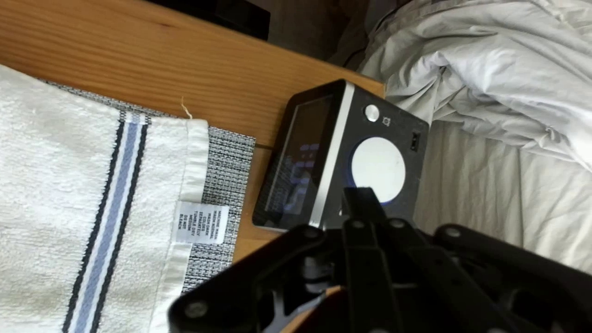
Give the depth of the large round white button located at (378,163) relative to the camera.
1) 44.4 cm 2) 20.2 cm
2) 20.2 cm
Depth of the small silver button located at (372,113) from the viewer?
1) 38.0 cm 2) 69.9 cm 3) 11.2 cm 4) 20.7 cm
4) 20.7 cm
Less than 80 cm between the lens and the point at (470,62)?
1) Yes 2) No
1) Yes
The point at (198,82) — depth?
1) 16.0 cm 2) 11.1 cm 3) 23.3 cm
3) 23.3 cm
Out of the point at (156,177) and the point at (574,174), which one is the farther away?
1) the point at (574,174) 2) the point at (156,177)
1) the point at (574,174)
